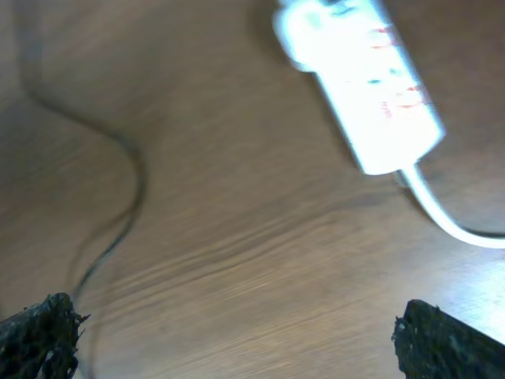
### Is the socket located at [370, 95] further left than the gripper is?
no

### Where does the socket located at [370, 95] lie vertically with respect to the gripper's line of approach, according to the wrist camera (centimeters)? Tell me briefly.
Nudge it 2.4 centimeters up.

### What is the forward (approach-axis) distance from the jaw tips to the socket located at [370, 95] (centimeters)? Tell me briefly.
Looks like 22.2 centimeters.

